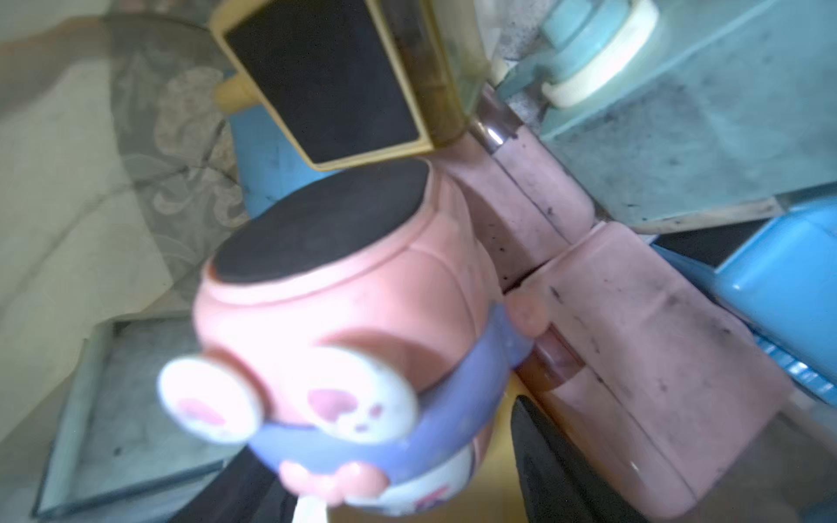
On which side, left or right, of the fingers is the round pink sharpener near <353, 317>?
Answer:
left
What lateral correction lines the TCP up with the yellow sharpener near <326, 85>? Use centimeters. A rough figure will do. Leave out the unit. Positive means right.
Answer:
-2
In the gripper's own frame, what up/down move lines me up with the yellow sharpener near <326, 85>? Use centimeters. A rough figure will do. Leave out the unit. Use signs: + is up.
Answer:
9
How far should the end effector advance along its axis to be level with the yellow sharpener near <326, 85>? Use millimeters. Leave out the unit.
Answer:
24
